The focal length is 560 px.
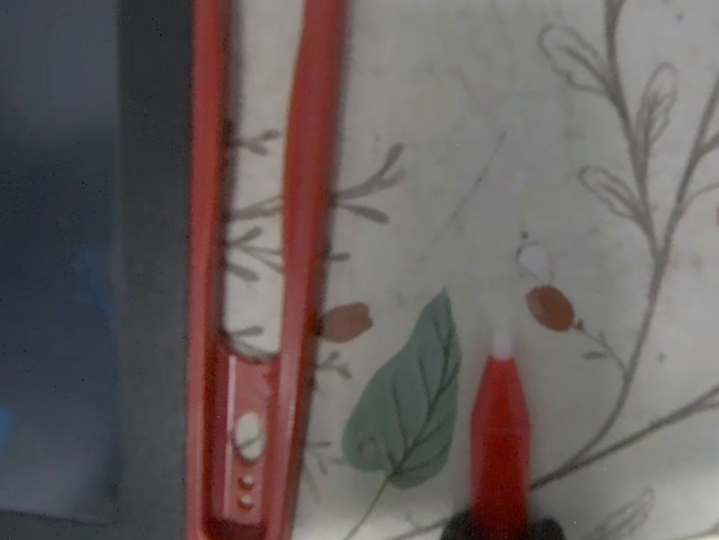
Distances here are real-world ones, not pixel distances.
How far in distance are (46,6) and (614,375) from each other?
89mm

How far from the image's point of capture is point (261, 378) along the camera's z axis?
94 mm

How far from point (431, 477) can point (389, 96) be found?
0.057 meters

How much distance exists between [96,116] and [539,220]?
0.059 meters

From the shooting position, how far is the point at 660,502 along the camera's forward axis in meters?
0.086

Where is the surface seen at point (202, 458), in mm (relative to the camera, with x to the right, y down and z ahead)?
(-23, 27, 98)

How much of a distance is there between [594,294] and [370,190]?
35mm

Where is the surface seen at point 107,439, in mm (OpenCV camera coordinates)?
(-37, 24, 101)

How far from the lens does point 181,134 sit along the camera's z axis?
0.081 metres

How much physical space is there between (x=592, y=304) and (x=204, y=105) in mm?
58

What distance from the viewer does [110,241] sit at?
0.089 m

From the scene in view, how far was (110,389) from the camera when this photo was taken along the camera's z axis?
0.098 metres

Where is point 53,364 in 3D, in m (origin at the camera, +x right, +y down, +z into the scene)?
(-0.043, 0.012, 0.098)

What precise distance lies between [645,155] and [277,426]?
6.7 centimetres

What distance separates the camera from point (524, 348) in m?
0.082

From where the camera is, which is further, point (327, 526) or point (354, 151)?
point (327, 526)

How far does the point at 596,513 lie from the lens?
90mm

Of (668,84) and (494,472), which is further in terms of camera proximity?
(494,472)

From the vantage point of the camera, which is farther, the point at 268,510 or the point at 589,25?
the point at 268,510

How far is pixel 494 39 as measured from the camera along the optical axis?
0.068 meters

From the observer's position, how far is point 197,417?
96 millimetres
